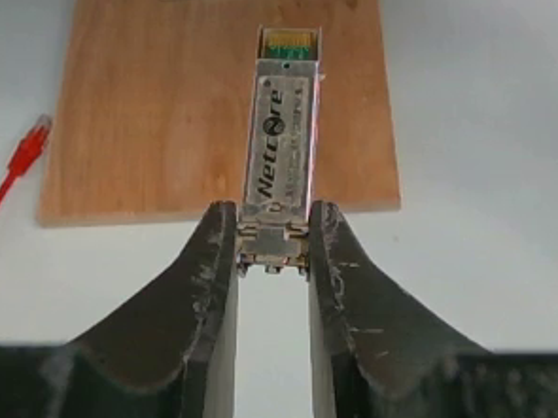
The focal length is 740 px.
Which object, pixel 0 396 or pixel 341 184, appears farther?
pixel 341 184

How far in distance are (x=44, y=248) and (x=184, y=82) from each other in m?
0.138

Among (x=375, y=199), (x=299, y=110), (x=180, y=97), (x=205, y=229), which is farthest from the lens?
(x=180, y=97)

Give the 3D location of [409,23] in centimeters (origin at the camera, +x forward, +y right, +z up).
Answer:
(50.6, 9.1, 13.0)

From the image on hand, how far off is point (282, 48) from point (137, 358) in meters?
0.097

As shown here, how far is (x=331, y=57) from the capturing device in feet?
1.593

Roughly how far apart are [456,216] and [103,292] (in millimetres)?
213

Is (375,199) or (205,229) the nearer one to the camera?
(205,229)

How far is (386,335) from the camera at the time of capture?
3.40 inches

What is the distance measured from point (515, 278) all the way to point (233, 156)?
7.12 inches

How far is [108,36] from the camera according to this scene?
510 mm

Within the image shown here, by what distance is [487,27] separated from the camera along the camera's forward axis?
0.500 metres

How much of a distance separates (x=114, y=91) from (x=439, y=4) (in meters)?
0.235

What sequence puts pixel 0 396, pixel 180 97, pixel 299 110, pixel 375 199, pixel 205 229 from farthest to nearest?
pixel 180 97
pixel 375 199
pixel 299 110
pixel 205 229
pixel 0 396

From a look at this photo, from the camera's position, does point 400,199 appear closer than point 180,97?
Yes

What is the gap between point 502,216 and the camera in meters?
0.439

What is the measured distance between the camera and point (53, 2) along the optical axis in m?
0.540

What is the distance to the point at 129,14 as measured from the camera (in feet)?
1.695

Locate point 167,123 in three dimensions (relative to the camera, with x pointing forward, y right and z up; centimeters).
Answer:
(47.3, -7.2, 5.5)

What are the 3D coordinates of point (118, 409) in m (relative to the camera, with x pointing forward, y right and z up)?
(0.044, -0.009, -0.012)

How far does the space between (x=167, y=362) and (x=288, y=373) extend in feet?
1.113

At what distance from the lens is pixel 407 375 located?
0.072 metres

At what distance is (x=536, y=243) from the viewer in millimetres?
430
